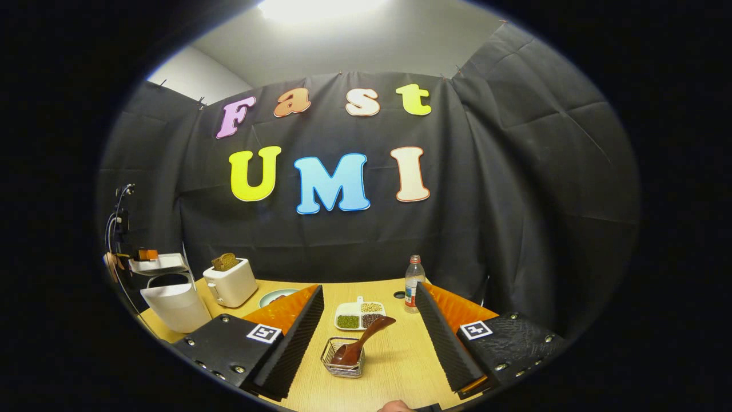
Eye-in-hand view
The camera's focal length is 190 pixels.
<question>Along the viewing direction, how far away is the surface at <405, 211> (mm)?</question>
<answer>846 mm</answer>
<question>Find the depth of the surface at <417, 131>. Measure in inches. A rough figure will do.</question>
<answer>34 in</answer>
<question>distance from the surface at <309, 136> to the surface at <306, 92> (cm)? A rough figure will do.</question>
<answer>38 cm</answer>
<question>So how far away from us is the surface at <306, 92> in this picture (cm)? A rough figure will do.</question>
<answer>85 cm</answer>
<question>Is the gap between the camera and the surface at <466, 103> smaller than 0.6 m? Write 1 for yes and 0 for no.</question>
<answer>0</answer>
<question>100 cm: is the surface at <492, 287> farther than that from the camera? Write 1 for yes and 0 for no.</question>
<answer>0</answer>
